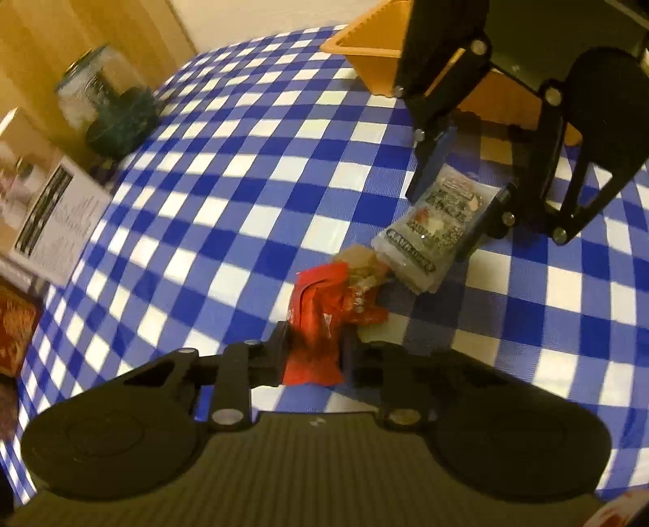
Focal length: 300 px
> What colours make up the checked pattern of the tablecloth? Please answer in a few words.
Blue and white
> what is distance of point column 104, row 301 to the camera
Approx. 24.1 cm.
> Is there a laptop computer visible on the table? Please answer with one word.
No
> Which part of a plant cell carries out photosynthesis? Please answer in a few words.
The chloroplast
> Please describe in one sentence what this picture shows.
Small packets lie on a checked tablecloth between two black mechanical grippers, with an orange container at the top and a glass jar and a box towards the left.
